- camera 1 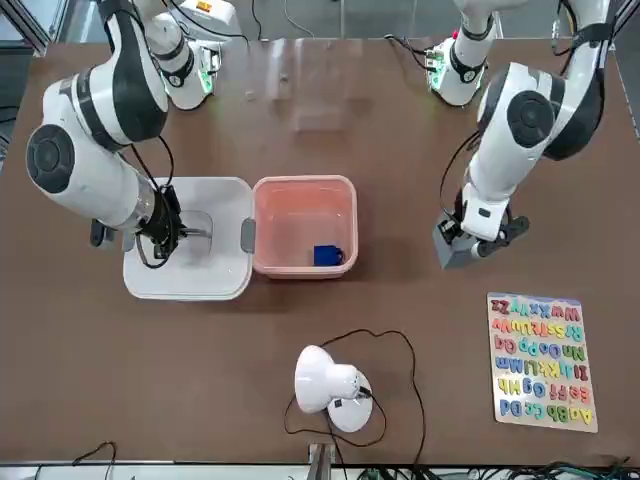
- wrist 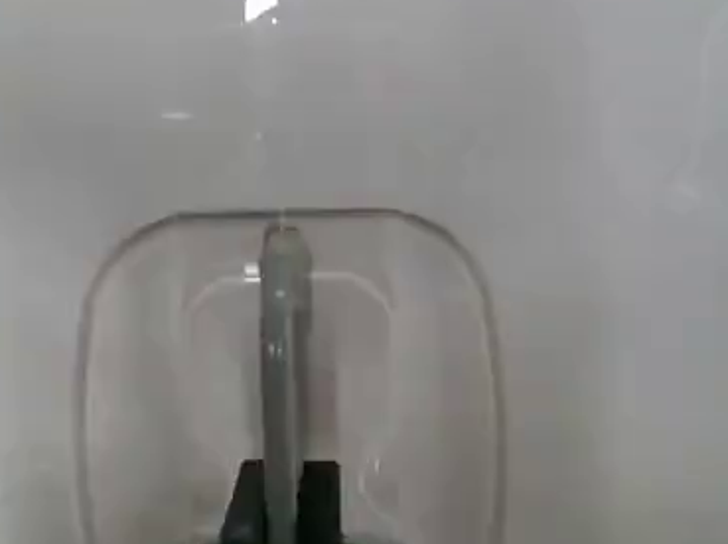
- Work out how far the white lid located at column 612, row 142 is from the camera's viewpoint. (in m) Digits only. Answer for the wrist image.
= 0.161
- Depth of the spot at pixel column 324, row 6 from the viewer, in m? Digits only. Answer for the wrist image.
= 0.151
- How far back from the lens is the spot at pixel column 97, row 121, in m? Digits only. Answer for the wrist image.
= 0.154
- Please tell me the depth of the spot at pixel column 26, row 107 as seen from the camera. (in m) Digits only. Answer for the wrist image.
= 0.152
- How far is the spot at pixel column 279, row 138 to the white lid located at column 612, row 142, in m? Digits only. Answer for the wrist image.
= 0.070
